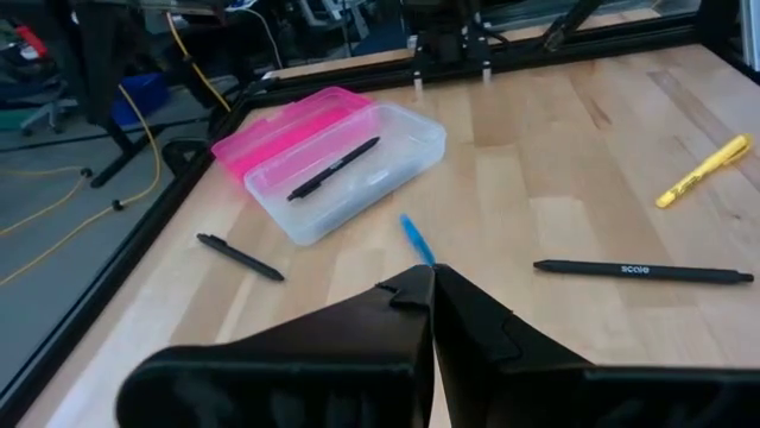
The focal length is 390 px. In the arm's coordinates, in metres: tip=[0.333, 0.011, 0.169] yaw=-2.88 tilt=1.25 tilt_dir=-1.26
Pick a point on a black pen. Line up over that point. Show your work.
Black pen: at (209, 239)
Where the gripper would land: below the image
Error right in the image ≈ -0.234 m
Error up in the image ≈ 0.244 m
Image right, in the arm's axes = (cos(yaw), sin(yaw)) = (cos(-2.88), sin(-2.88)) = (-0.966, -0.259)
Image up, in the arm's axes = (-sin(yaw), cos(yaw)) = (0.259, -0.966)
Move = error right · image right + error up · image up = -0.234 · (-0.966, -0.259) + 0.244 · (0.259, -0.966) = (0.289, -0.175) m
Target = tip + move = (0.333, 0.011) + (0.289, -0.175) = (0.622, -0.164) m
Length of the move = √(0.289² + (-0.175)²) = 0.338 m
Lined up before the move (within 0.02 m)? 0.338 ≥ 0.02, so no
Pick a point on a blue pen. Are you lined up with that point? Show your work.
Blue pen: at (416, 238)
Where the gripper would land: below the image
Error right in the image ≈ -0.007 m
Error up in the image ≈ 0.200 m
Image right, in the arm's axes = (cos(yaw), sin(yaw)) = (cos(-2.88), sin(-2.88)) = (-0.966, -0.259)
Image up, in the arm's axes = (-sin(yaw), cos(yaw)) = (0.259, -0.966)
Move = error right · image right + error up · image up = -0.007 · (-0.966, -0.259) + 0.200 · (0.259, -0.966) = (0.059, -0.191) m
Target = tip + move = (0.333, 0.011) + (0.059, -0.191) = (0.392, -0.180) m
Length of the move = √(0.059² + (-0.191)²) = 0.200 m
Lined up (within 0.02 m)? 0.200 ≥ 0.02, so no
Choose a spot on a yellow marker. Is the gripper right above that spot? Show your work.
Yellow marker: at (734, 149)
Where the gripper would land: below the image
Error right in the image ≈ 0.303 m
Error up in the image ≈ 0.250 m
Image right, in the arm's axes = (cos(yaw), sin(yaw)) = (cos(-2.88), sin(-2.88)) = (-0.966, -0.259)
Image up, in the arm's axes = (-sin(yaw), cos(yaw)) = (0.259, -0.966)
Move = error right · image right + error up · image up = 0.303 · (-0.966, -0.259) + 0.250 · (0.259, -0.966) = (-0.228, -0.320) m
Target = tip + move = (0.333, 0.011) + (-0.228, -0.320) = (0.105, -0.309) m
Length of the move = √((-0.228)² + (-0.320)²) = 0.393 m
Lined up (within 0.02 m)? 0.393 ≥ 0.02, so no
